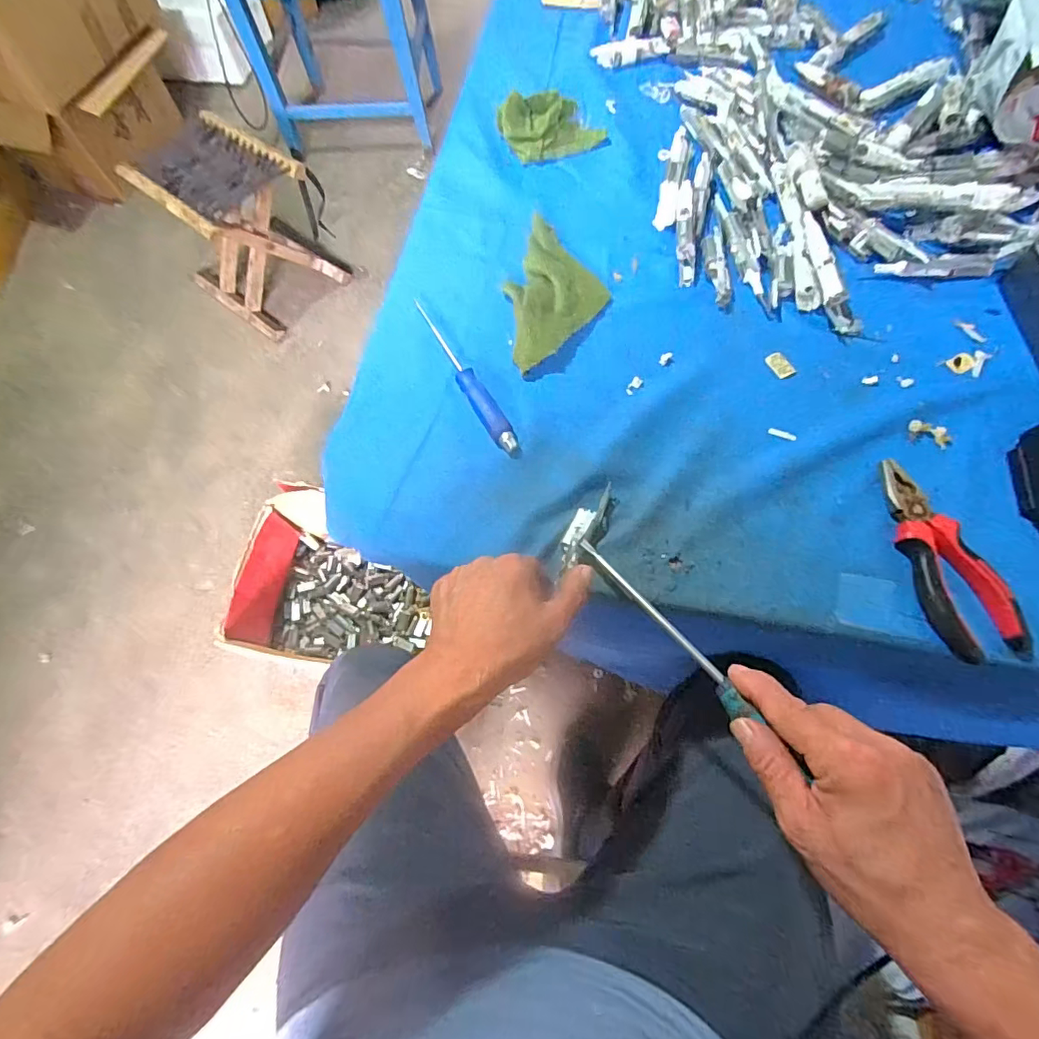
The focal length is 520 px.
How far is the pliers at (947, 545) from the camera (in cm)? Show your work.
Edges: (880, 467), (1032, 655)
Real span across the line of sight ≈ 18.2 cm
Apparent span = sqrt((1032 - 880)^2 + (655 - 467)^2) = 242 px
Distance = focal length * real span / apparent span = 520 * 18.2 / 242 = 39.1 cm
